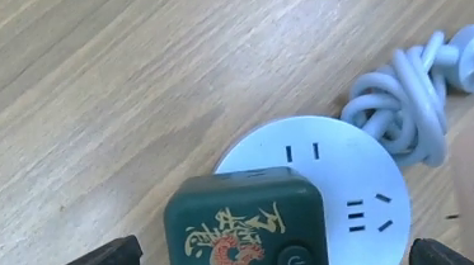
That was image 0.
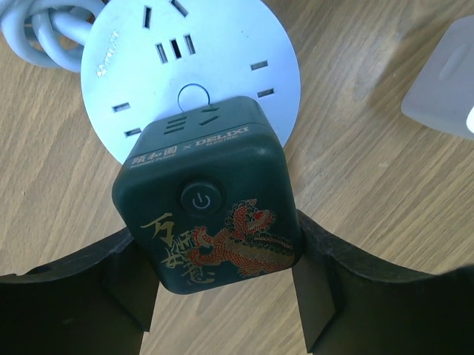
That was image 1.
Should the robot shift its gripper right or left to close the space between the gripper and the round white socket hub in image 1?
left

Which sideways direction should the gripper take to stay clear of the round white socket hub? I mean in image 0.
left

